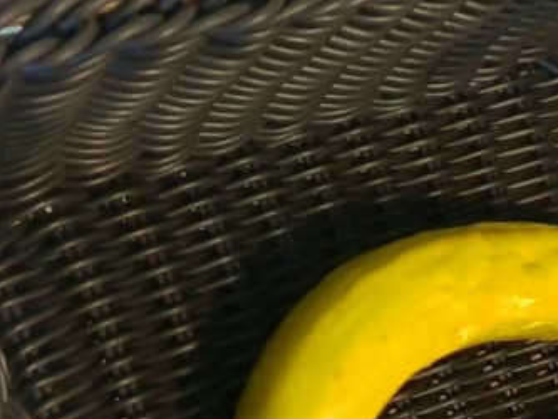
[request] I'd like the distance from the camera to point x=185, y=158. (Unit: cm)
[reply] 28.3 centimetres.
[request] Point x=465, y=406 further away than the banana at x=453, y=320?
[reply] Yes.
[request] Find the distance between point x=185, y=158 and the banana at x=453, y=320. (Unit: cm)
[reply] 10.1 centimetres.
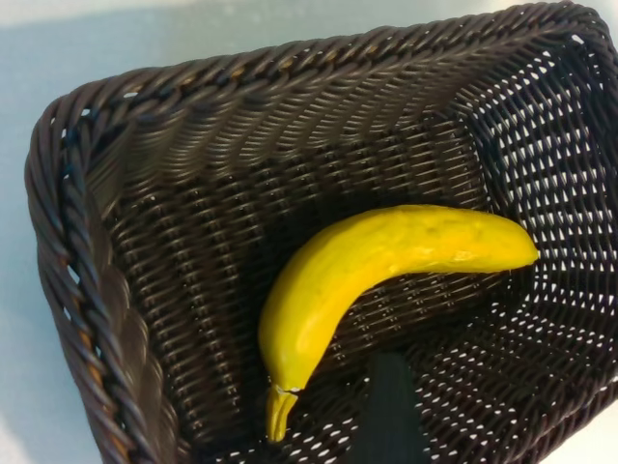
[request] I'd like the distance from the camera to the banana at x=377, y=261. (Unit: cm)
[reply] 27.3 centimetres.
[request] Find the distance between the banana at x=377, y=261 and point x=548, y=401. (Unit: cm)
[reply] 12.2 centimetres.
